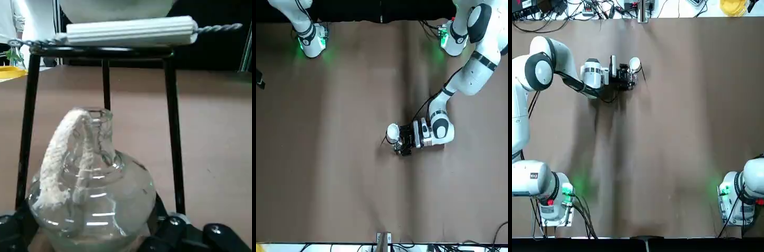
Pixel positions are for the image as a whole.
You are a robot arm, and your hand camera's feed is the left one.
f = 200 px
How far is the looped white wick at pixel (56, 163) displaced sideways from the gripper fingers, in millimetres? Maybe 17 mm to the left.
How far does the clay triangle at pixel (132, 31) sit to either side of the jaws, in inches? Should be 0.8 in to the right.
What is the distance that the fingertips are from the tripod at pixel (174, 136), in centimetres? It measures 8.0 cm.
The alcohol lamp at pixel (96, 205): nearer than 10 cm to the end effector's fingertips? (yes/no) Yes.
